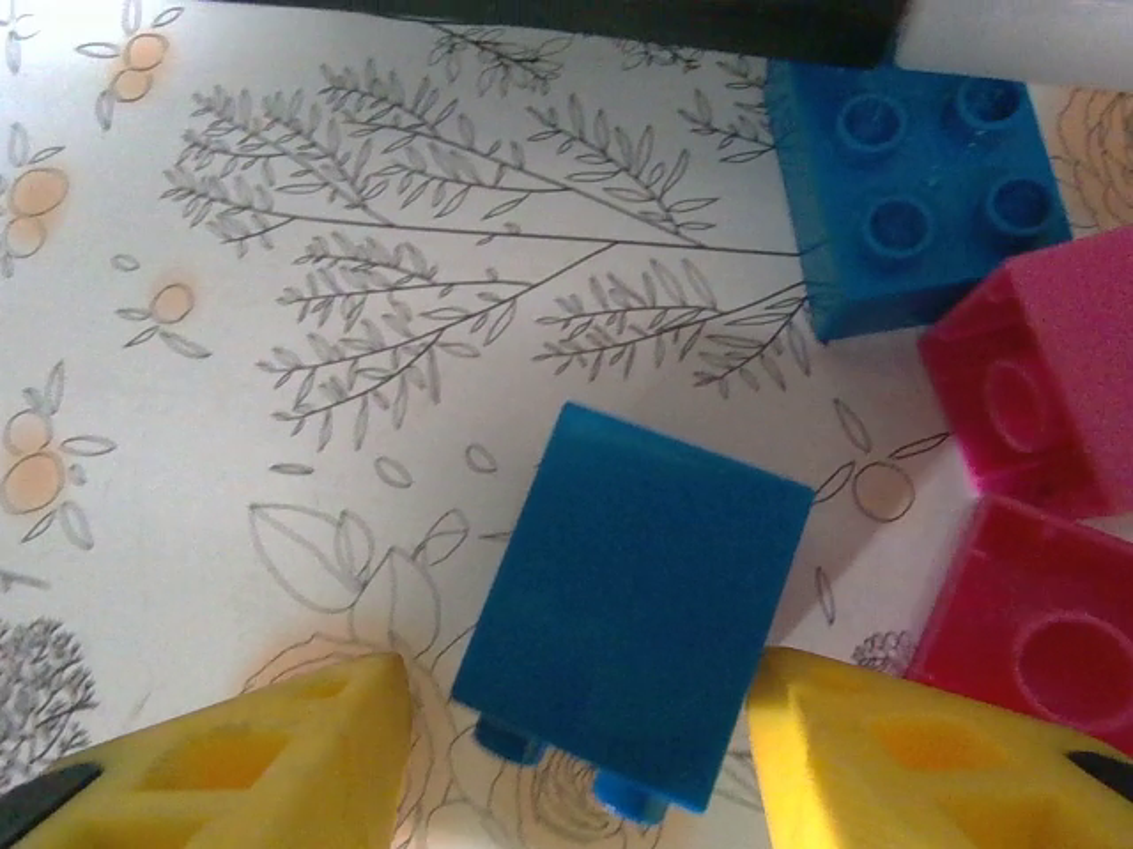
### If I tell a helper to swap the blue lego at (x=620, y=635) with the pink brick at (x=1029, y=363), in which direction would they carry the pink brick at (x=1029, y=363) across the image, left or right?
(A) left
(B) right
A

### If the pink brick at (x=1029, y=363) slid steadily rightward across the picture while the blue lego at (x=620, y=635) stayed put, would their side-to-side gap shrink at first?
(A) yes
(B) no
B

